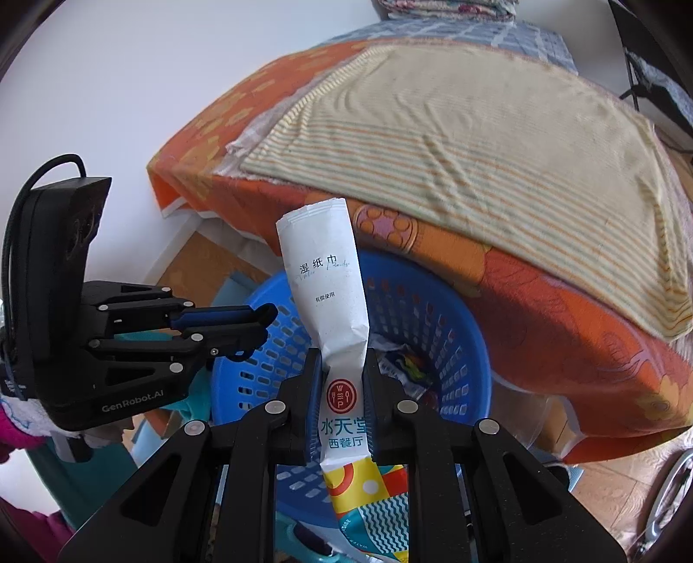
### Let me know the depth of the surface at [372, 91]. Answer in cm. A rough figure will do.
29

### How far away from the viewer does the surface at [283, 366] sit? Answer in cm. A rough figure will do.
33

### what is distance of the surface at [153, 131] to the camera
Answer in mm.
555

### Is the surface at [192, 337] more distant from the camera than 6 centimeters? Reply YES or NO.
YES

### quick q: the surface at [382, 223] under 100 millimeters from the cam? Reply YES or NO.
NO

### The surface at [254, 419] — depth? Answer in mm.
72

